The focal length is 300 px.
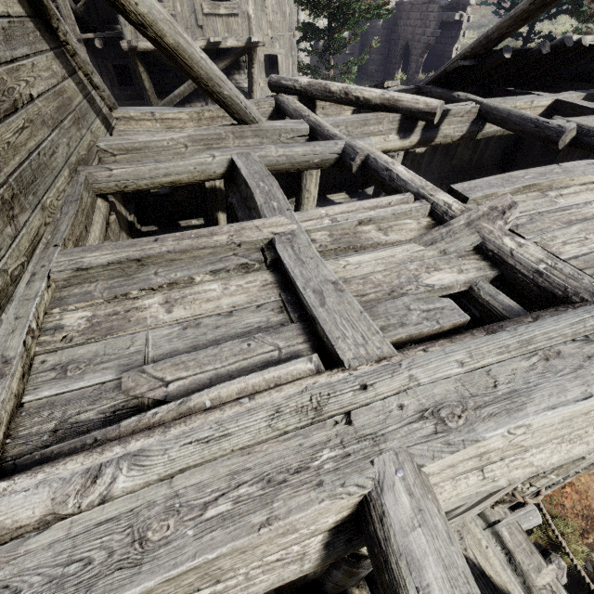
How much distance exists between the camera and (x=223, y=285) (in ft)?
9.37

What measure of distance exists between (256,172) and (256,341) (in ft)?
9.80

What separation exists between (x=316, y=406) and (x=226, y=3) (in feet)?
49.0

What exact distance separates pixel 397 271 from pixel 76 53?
6620 mm

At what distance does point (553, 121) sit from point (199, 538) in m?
9.03

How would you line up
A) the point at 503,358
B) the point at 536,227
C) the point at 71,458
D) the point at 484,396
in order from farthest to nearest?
the point at 536,227, the point at 503,358, the point at 484,396, the point at 71,458

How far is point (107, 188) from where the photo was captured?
14.6 feet

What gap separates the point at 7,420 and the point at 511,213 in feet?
15.2

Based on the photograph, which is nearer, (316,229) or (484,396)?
(484,396)

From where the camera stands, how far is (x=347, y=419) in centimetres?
172

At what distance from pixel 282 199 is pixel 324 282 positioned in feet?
5.46

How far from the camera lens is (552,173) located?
13.9 ft

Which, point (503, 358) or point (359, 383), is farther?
point (503, 358)

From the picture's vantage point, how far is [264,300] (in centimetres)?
273

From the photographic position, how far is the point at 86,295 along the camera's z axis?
2.70 meters

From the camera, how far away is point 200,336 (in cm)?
244

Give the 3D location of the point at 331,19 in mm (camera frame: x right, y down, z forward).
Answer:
(1870, -14938, 15961)

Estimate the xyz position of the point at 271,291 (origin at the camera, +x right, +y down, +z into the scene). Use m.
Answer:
(-0.24, -0.05, 2.80)

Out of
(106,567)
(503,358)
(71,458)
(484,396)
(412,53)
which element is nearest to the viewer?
(106,567)

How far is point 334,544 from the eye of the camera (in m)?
1.71

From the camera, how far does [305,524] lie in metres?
1.48

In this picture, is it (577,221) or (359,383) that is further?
(577,221)

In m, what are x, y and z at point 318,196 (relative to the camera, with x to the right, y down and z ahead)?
(0.77, -3.57, 10.53)
